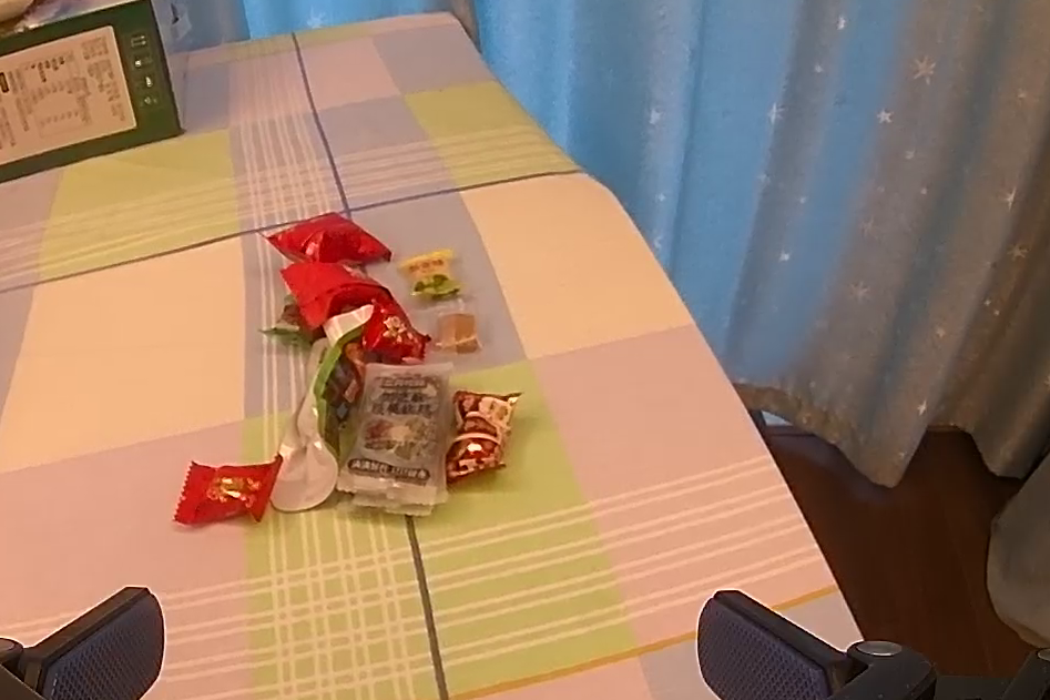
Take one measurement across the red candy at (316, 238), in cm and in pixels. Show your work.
Physical size ≈ 6.6 cm
Endpoints: (267, 238), (377, 238)
Size in pixels = 377 − 267 = 110 px
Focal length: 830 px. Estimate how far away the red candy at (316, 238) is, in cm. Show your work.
Distance = focal length × physical size ÷ size in pixels = 830 × 6.6 ÷ 110 = 49.8 cm
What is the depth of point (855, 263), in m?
1.09
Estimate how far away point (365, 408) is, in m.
0.39
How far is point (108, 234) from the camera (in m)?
0.55
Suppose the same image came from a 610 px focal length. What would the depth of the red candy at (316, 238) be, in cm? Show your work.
Distance = focal length × physical size ÷ size in pixels = 610 × 6.6 ÷ 110 = 36.6 cm
